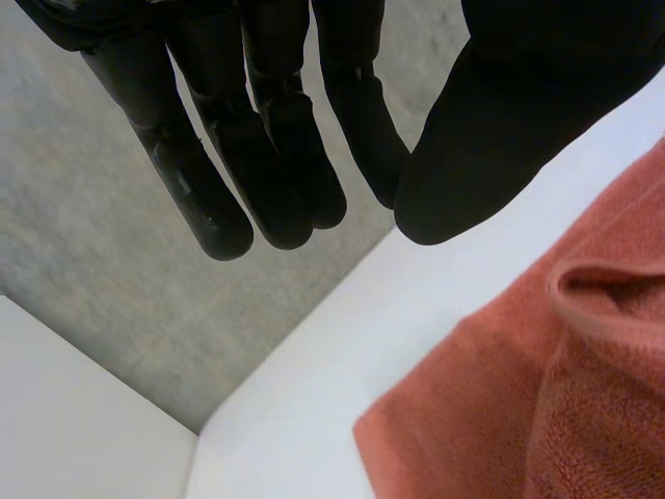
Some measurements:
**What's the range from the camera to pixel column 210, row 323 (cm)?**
The depth is 60.8cm.

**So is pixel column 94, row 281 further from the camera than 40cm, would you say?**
Yep.

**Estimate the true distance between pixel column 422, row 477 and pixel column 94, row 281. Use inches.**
20.4in or so.

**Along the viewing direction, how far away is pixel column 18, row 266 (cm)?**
About 54.6cm from the camera.

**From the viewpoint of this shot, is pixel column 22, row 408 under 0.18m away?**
Nope.

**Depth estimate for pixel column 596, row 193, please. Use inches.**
Looks like 12.5in.

